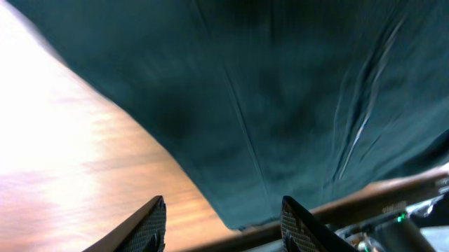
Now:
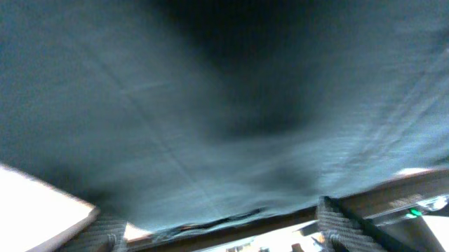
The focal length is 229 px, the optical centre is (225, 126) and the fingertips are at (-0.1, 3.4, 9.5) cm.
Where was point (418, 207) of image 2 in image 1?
[406, 212]
